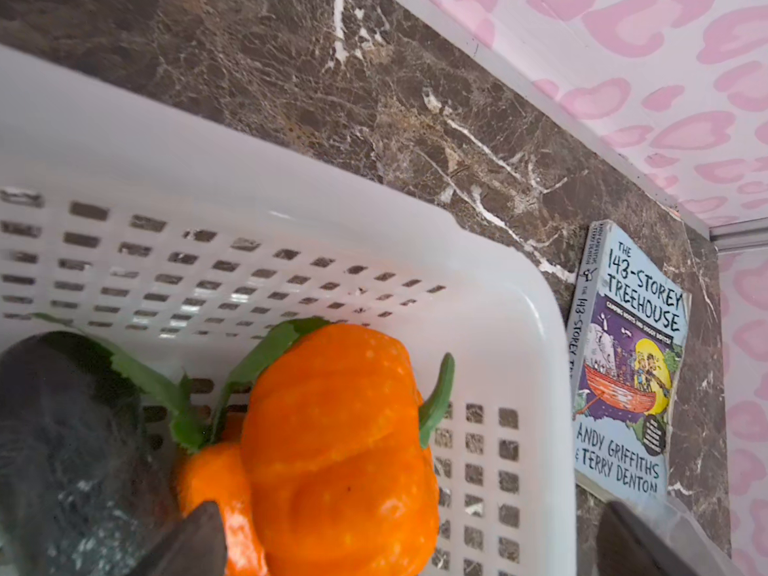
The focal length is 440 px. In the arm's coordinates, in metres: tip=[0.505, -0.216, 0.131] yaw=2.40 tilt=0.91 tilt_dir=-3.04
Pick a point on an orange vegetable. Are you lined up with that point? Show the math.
Orange vegetable: pixel (338, 464)
Going straight down, the gripper lands at: (319, 491)
Offset right in the image ≈ 0.004 m
Offset up in the image ≈ 0.005 m
Image right, in the arm's axes = (cos(yaw), sin(yaw)) = (cos(2.40), sin(2.40)) = (-0.737, 0.675)
Image up, in the arm's axes = (-sin(yaw), cos(yaw)) = (-0.675, -0.737)
Move = offset right × image right + offset up × image up = 0.004 × (-0.737, 0.675) + 0.005 × (-0.675, -0.737) = (-0.006, -0.001) m
Target = tip + move = (0.505, -0.216) + (-0.006, -0.001) = (0.499, -0.217) m
Length of the move = √((-0.006)² + (-0.001)²) = 0.006 m
Lined up (within 0.02 m)? 0.006 < 0.02, so yes
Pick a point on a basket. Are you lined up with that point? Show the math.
Basket: pixel (1, 189)
Going straight down, the gripper lands at: (319, 491)
Offset right in the image ≈ -0.071 m
Offset up in the image ≈ 0.061 m
Image right, in the arm's axes = (cos(yaw), sin(yaw)) = (cos(2.40), sin(2.40)) = (-0.737, 0.675)
Image up, in the arm's axes = (-sin(yaw), cos(yaw)) = (-0.675, -0.737)
Move = offset right × image right + offset up × image up = -0.071 × (-0.737, 0.675) + 0.061 × (-0.675, -0.737) = (0.011, -0.093) m
Target = tip + move = (0.505, -0.216) + (0.011, -0.093) = (0.516, -0.309) m
Length of the move = √(0.011² + (-0.093)²) = 0.094 m
Lined up (within 0.02 m)? 0.094 ≥ 0.02, so no
